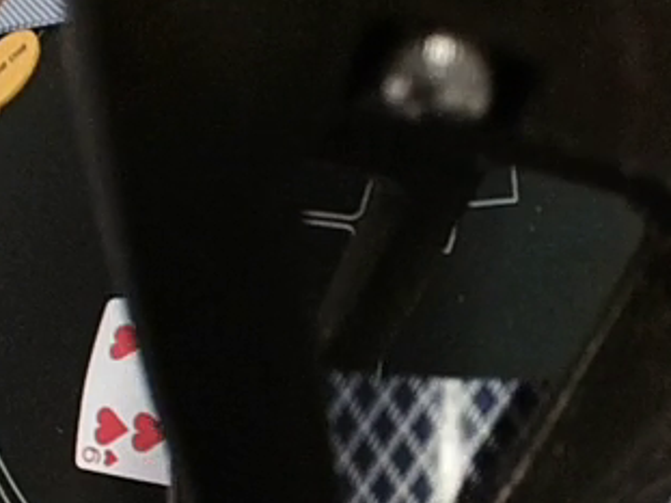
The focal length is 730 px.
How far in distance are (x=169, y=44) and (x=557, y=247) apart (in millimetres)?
190

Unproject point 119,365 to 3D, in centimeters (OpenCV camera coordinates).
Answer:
(-7.7, 3.9, 24.8)

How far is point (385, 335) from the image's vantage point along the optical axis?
4.51 inches

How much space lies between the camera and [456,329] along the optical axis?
20.8 cm

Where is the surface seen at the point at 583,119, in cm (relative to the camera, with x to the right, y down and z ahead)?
(1.3, -0.7, 3.7)

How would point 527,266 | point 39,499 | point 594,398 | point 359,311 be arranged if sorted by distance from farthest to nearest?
point 39,499, point 527,266, point 359,311, point 594,398

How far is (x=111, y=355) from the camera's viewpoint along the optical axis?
251 millimetres

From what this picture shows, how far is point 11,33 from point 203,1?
1.267 ft

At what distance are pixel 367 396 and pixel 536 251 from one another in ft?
0.495

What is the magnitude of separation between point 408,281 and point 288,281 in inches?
3.05

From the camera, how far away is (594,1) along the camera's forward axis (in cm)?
3.3

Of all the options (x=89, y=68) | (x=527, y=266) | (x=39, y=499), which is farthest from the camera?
(x=39, y=499)

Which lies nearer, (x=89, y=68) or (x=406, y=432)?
(x=89, y=68)

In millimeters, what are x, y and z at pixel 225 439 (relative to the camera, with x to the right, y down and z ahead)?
(-7, 11, 41)

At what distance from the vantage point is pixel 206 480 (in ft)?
0.139

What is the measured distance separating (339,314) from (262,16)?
8.7 cm

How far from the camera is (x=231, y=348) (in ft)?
0.127

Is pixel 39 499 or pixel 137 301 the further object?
pixel 39 499

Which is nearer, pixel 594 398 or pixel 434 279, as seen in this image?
pixel 594 398

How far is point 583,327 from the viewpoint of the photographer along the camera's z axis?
19.4cm

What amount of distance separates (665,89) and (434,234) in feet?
0.257

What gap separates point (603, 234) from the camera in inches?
7.95

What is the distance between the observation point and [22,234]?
296 millimetres
